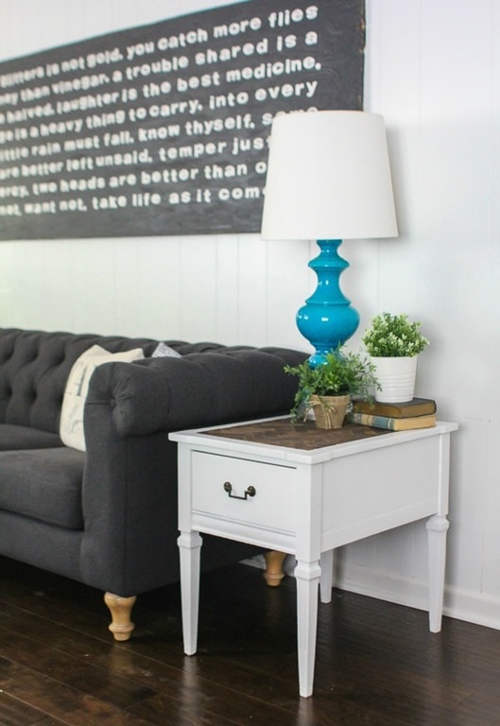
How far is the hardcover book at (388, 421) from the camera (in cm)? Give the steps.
Opposite edges: (350, 421), (436, 424)
Actual span ≈ 22.2 cm
Apparent span = √((436 - 350)² + (424 - 421)²) = 86 px
Focal length ≈ 990 px
Depth = focal length × actual span / apparent span = 990 × 22.2 / 86 = 255.6 cm
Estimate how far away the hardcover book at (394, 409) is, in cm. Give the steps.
Opposite edges: (352, 410), (436, 407)
Actual span ≈ 21.9 cm
Apparent span = √((436 - 352)² + (410 - 407)²) = 84 px
Depth = focal length × actual span / apparent span = 990 × 21.9 / 84 = 258.1 cm
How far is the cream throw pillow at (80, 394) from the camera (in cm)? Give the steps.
Opposite edges: (137, 348), (73, 449)
Actual span ≈ 38.8 cm
Apparent span = √((137 - 73)² + (449 - 348)²) = 120 px
Depth = focal length × actual span / apparent span = 990 × 38.8 / 120 = 320.1 cm
